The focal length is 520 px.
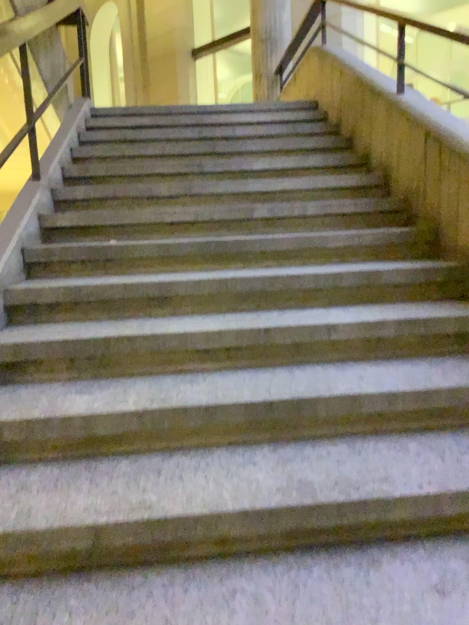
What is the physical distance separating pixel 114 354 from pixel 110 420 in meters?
0.35

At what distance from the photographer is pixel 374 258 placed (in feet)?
7.82

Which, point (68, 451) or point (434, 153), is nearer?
point (68, 451)

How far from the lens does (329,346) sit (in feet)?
6.36

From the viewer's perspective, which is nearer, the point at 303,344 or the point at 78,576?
the point at 78,576

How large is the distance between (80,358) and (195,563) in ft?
2.85

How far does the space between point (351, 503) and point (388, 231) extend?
1643 mm

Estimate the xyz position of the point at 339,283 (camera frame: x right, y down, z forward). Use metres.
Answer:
(0.44, -0.09, 2.15)

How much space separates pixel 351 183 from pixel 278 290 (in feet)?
3.99

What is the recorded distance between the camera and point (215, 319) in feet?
6.50

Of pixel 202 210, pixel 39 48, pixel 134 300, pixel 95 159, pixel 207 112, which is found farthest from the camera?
pixel 207 112

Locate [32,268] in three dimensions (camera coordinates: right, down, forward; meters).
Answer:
(-0.92, -0.17, 2.36)

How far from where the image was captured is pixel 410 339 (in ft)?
6.42

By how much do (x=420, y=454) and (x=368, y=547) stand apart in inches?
11.9

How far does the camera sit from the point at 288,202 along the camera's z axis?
2.86 meters

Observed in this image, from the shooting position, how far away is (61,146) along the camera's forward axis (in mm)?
3113

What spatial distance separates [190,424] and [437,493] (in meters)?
0.72

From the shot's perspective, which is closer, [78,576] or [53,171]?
[78,576]

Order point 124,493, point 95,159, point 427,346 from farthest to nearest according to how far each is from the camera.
1. point 95,159
2. point 427,346
3. point 124,493

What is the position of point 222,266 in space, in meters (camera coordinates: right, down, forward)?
(-0.05, -0.19, 2.43)

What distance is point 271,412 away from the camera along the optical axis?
161 cm

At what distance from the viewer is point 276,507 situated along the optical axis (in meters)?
1.27

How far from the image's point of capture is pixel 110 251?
2.48 metres
